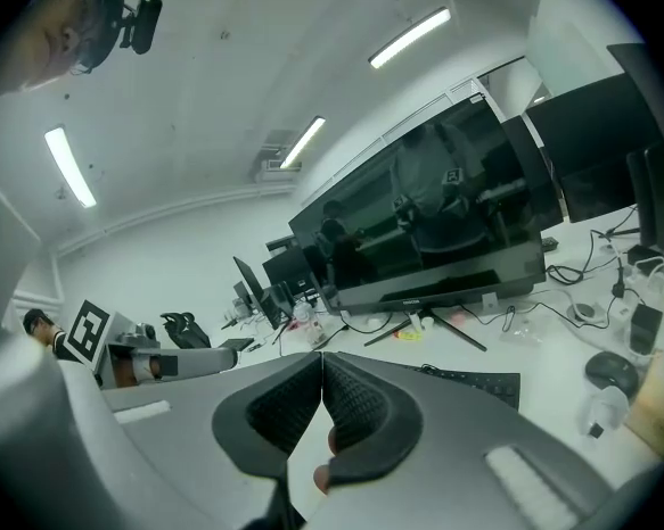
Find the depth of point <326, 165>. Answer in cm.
332.5
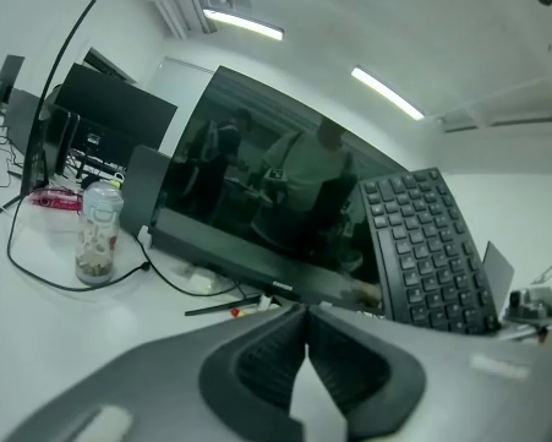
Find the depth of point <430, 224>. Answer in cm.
17.9
